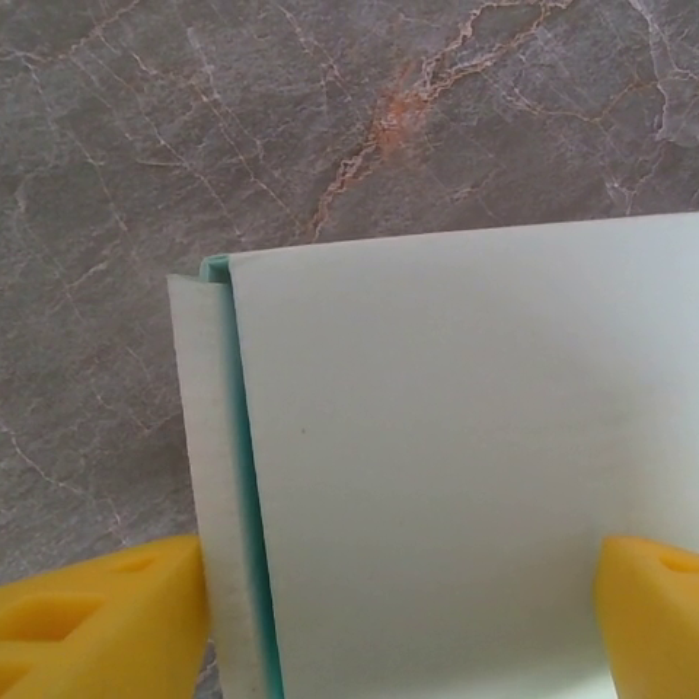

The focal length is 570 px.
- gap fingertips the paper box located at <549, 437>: 31 mm
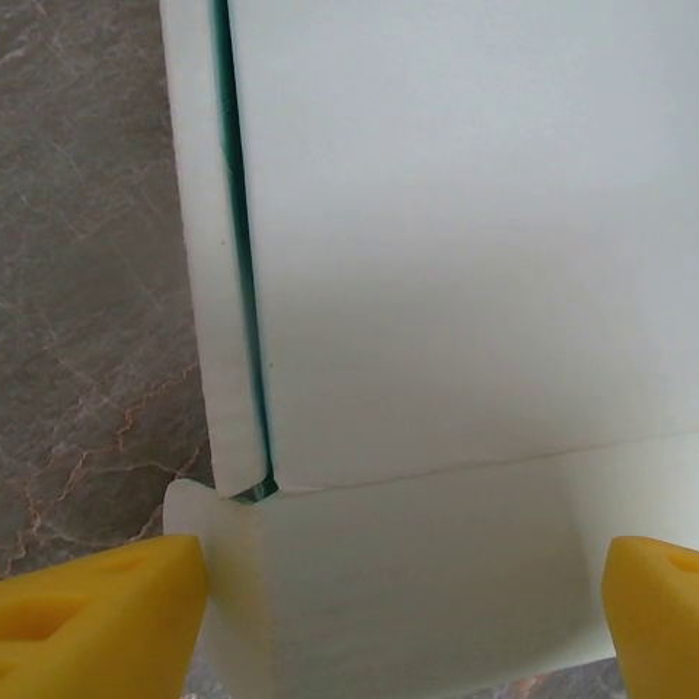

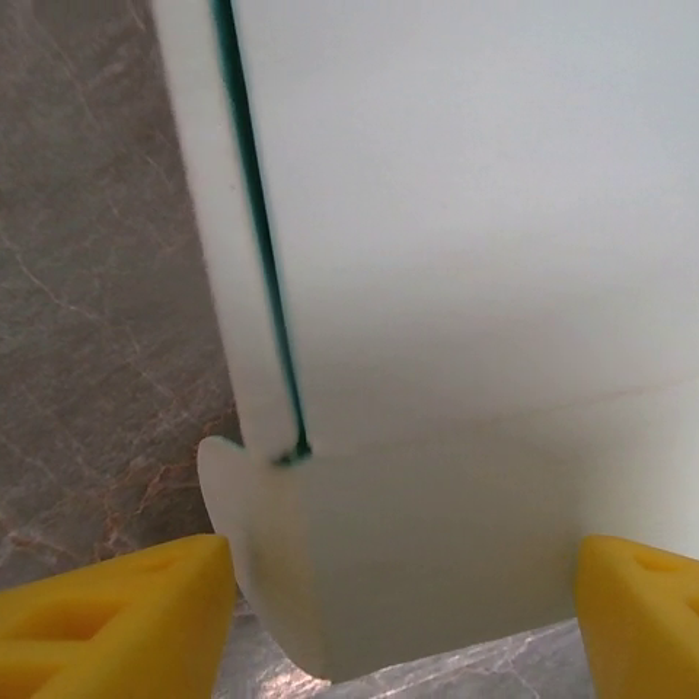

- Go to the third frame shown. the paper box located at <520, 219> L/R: right
